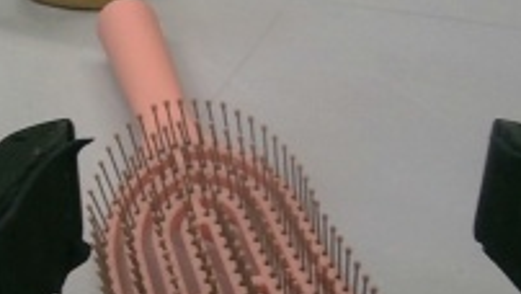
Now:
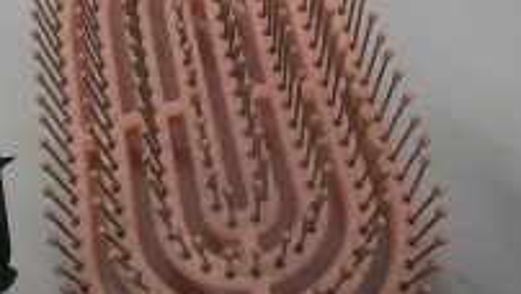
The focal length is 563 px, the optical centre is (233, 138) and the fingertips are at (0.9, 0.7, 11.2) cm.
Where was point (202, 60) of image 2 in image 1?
[213, 264]
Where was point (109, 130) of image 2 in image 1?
out of view
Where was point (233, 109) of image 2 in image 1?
out of view
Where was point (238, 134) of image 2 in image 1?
out of view
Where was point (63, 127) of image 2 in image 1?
out of view
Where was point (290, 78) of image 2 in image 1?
[277, 268]
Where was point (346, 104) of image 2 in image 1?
[317, 276]
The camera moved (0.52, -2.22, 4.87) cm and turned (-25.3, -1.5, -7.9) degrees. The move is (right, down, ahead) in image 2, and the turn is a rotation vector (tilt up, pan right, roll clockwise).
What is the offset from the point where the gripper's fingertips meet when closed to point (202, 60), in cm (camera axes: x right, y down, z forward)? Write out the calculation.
Same point in image 1: (213, 264)
Lens distortion: small
With the camera's turn undone = (213, 264) rotated by (25.3, 1.5, 7.9) degrees = (228, 9)
Disparity in y = 9 - 60 = -51 px
Pixels from centre = 9 - 138 = -129 px
Depth = (focal length * move down - pixels from centre * move ahead) / disparity = (563 * (-2.22) - (-129) * 4.87) / (-51) = (-1249.86 - (-628.23)) / (-51) = -621.63 / (-51) = 12.2 cm
Right of the camera = (x - centre x) * depth / focal length = (202 - 233) * 12.2 / 563 = -0.7 cm
Down from the camera = (y - centre y) * depth / focal length = (60 - 138) * 12.2 / 563 = -1.7 cm
From the fingertips = (right, down, depth) - fingertips = (-0.7, -1.7, 12.2) - (0.9, 0.7, 11.2) = (-1.6, -2.4, 1.0) cm
Between the fingers? no
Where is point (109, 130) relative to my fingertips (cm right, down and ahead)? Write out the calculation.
Same point in image 1: out of view, so can't triangulate
Depth ≈ 12.0 cm
Right of the camera = (x - centre x) * depth / focal length = (109 - 233) * 12.0 / 563 = -2.6 cm
Down from the camera = (y - centre y) * depth / focal length = (130 - 138) * 12.0 / 563 = -0.2 cm
From the fingertips = (right, down, depth) - fingertips = (-2.6, -0.2, 12.0) - (0.9, 0.7, 11.2) = (-3.5, -0.9, 0.8) cm
Between the fingers? maybe
